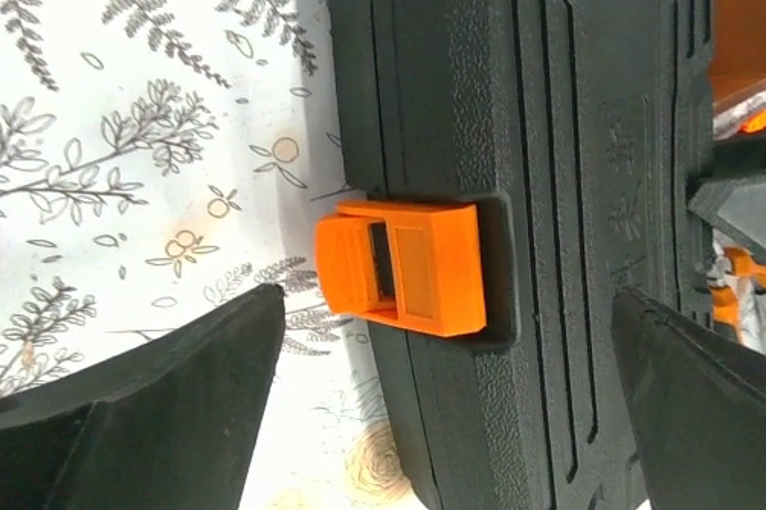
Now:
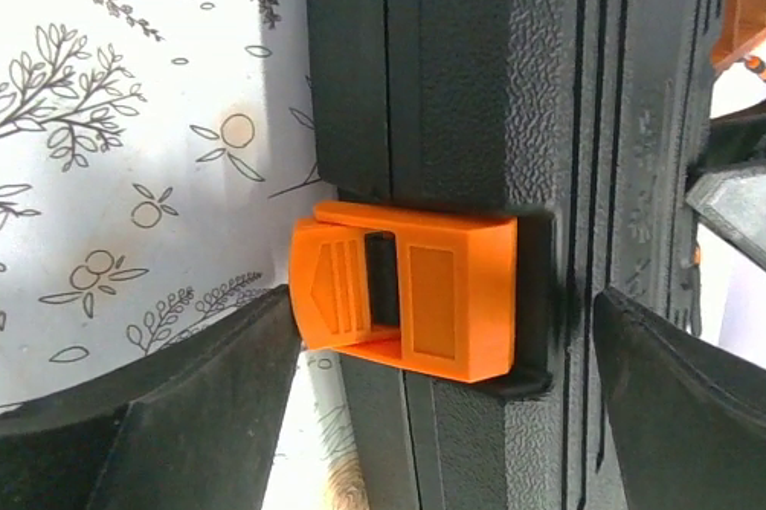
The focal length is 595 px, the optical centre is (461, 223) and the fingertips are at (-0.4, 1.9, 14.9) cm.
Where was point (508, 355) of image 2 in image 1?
[479, 316]
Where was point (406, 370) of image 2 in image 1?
[404, 330]
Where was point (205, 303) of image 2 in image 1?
[261, 277]
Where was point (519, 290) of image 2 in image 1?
[484, 264]
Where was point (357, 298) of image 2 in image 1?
[366, 273]
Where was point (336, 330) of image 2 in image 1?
[352, 299]
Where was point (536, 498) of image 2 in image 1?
[512, 445]
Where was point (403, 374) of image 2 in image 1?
[405, 335]
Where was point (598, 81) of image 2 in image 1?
[547, 97]
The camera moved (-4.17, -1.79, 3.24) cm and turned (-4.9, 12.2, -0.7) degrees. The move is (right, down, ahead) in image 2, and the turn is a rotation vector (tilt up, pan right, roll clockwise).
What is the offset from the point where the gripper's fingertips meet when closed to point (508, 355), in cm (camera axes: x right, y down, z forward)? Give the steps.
Same point in image 1: (479, 316)
Lens distortion: small
Without the rotation = (479, 316) rotated by (4.9, -12.2, 0.7) degrees = (351, 265)
Disparity in x = 351 - 508 = -157 px
Pixels from centre = 351 - 461 = -110 px
Depth = (focal length * move right - pixels from centre * move ahead) / disparity = (595 * (-4.17) - (-110) * 3.24) / (-157) = (-2481.15 - (-356.4)) / (-157) = -2124.75 / (-157) = 13.5 cm
Right of the camera = (x - centre x) * depth / focal length = (508 - 461) * 13.5 / 595 = 1.1 cm
Down from the camera = (y - centre y) * depth / focal length = (355 - 223) * 13.5 / 595 = 3.0 cm
Offset = (right, down, depth) - fingertips = (1.1, 3.0, 13.5) - (-0.4, 1.9, 14.9) = (1.5, 1.1, -1.4) cm
Between the fingers? yes
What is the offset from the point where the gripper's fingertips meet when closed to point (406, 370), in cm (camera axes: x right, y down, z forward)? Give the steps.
Same point in image 1: (404, 330)
Lens distortion: small
Without the rotation = (404, 330) rotated by (4.9, -12.2, 0.7) degrees = (272, 280)
Disparity in x = 272 - 406 = -134 px
Pixels from centre = 272 - 461 = -189 px
Depth = (focal length * move right - pixels from centre * move ahead) / disparity = (595 * (-4.17) - (-189) * 3.24) / (-134) = (-2481.15 - (-612.36)) / (-134) = -1868.79 / (-134) = 13.9 cm
Right of the camera = (x - centre x) * depth / focal length = (406 - 461) * 13.9 / 595 = -1.3 cm
Down from the camera = (y - centre y) * depth / focal length = (370 - 223) * 13.9 / 595 = 3.4 cm
Offset = (right, down, depth) - fingertips = (-1.3, 3.4, 13.9) - (-0.4, 1.9, 14.9) = (-0.9, 1.5, -1.0) cm
Between the fingers? yes
